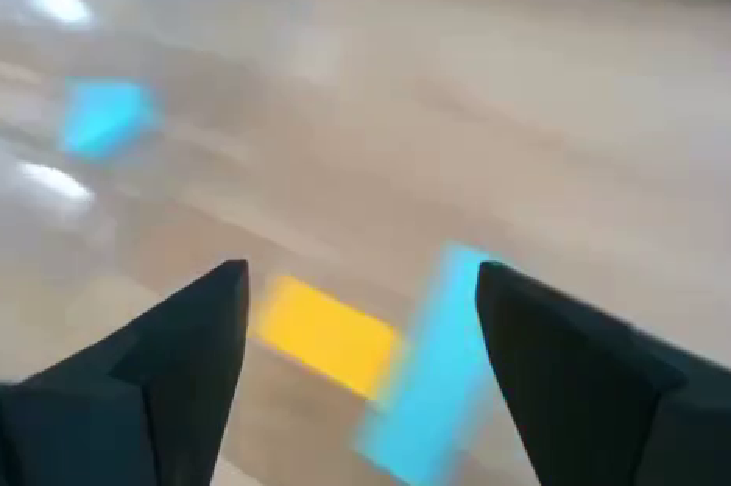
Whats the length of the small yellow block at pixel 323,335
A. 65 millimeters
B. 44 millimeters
A.
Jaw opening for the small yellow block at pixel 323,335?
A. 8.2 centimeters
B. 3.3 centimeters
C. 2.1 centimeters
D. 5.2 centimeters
B.
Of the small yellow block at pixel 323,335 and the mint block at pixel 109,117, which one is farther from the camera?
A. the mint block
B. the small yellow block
A.
